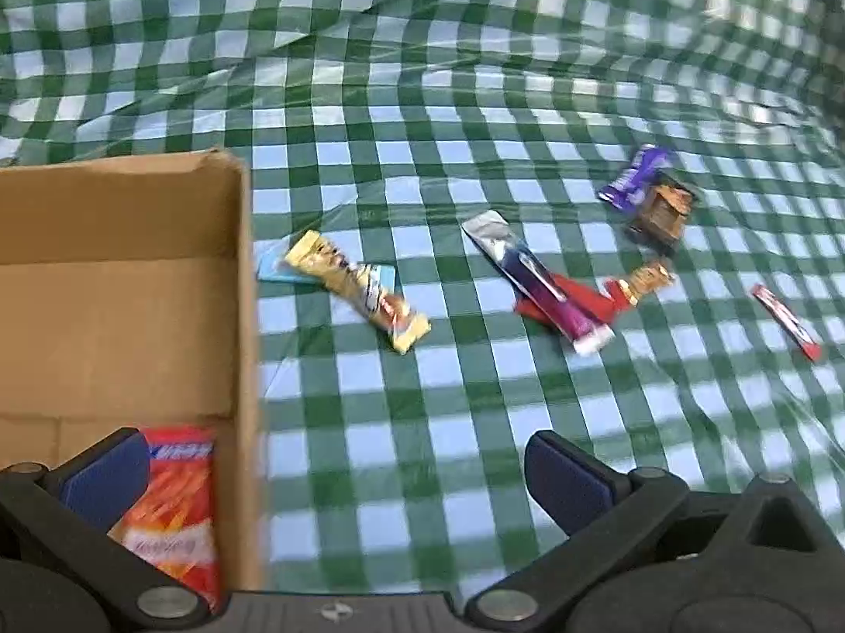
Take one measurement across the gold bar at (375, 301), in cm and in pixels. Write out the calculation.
Actual size ~ 12.1 cm
Endpoints: (298, 240), (419, 337)
Apparent size = sqrt((419 - 298)**2 + (337 - 240)**2) = 155 px
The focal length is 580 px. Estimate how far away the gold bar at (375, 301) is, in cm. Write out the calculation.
Distance = focal length * actual size / apparent size = 580 * 12.1 / 155 = 45.3 cm
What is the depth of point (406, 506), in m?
0.364
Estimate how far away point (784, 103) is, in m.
0.640
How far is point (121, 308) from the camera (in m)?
0.404
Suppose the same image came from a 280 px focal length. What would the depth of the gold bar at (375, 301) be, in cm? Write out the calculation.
Distance = focal length * actual size / apparent size = 280 * 12.1 / 155 = 21.9 cm
